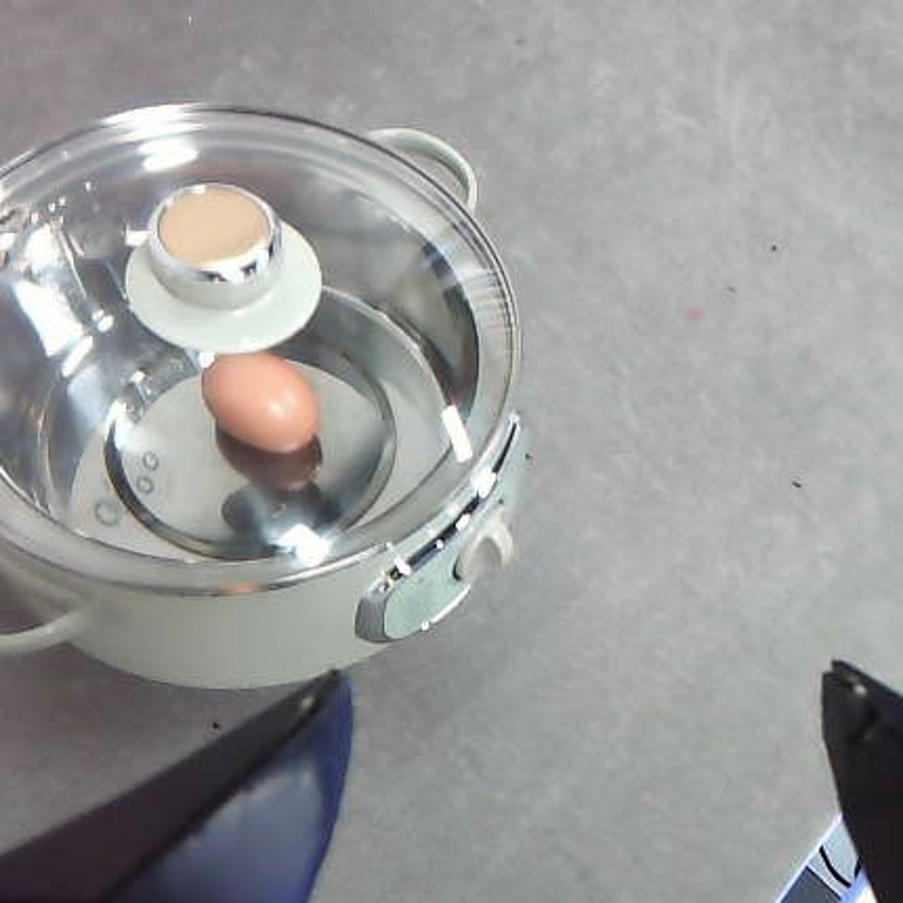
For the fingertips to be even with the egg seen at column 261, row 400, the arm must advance 31.2 cm.
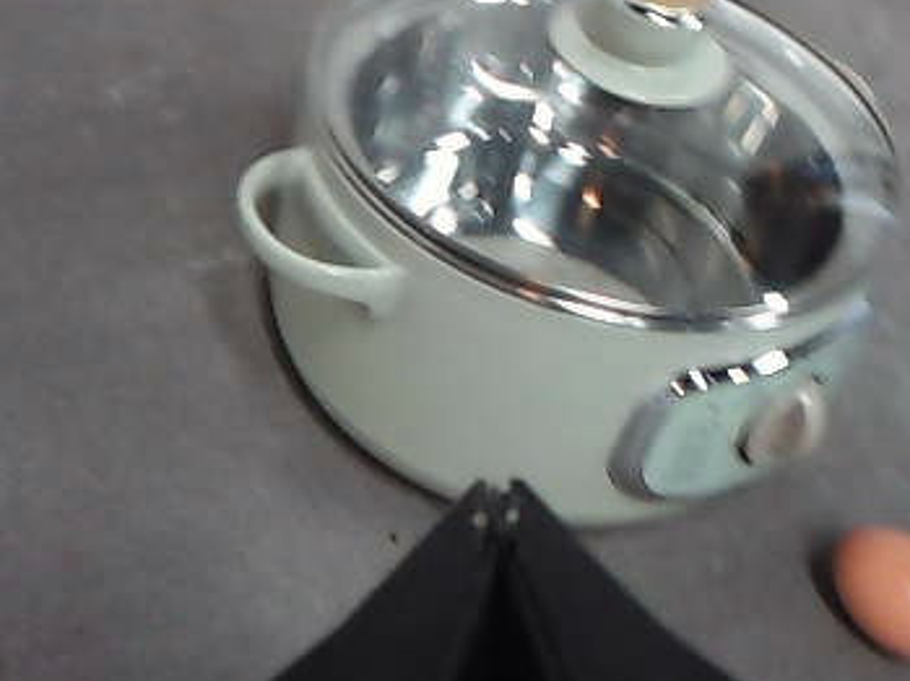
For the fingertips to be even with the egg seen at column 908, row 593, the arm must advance 27.6 cm.
